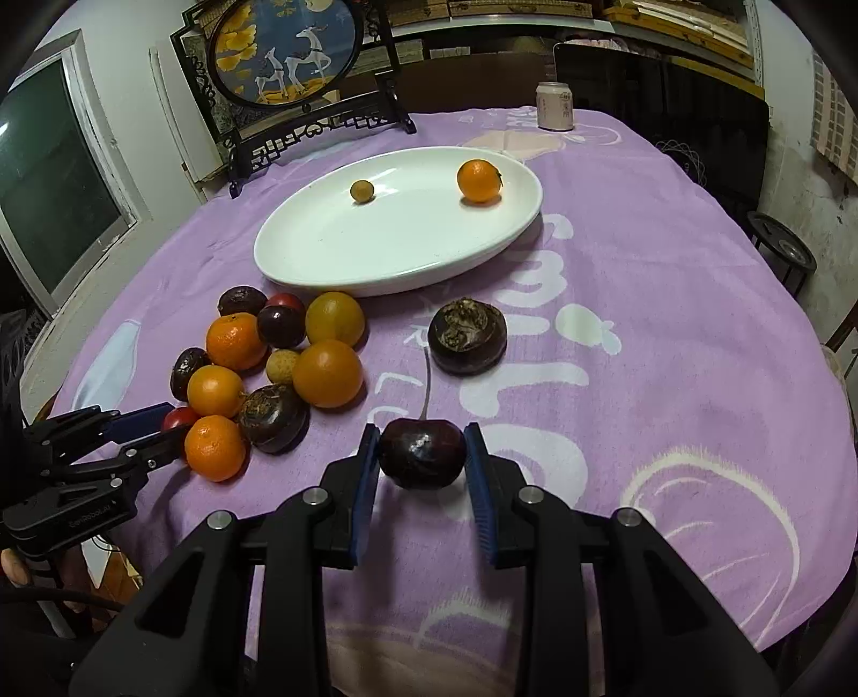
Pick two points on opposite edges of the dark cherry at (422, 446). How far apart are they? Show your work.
True size ≈ 2.4 cm
Endpoints: (421, 489), (423, 419)
Size in the image = √((423 - 421)² + (489 - 419)²) = 70 px
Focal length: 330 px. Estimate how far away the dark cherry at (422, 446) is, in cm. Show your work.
Depth = focal length · true size / size in the image = 330 · 2.4 / 70 = 11.3 cm
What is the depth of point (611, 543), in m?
0.06
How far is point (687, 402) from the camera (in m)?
0.13
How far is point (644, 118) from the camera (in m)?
1.68
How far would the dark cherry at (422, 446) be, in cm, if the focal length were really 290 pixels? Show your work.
Depth = focal length · true size / size in the image = 290 · 2.4 / 70 = 9.9 cm
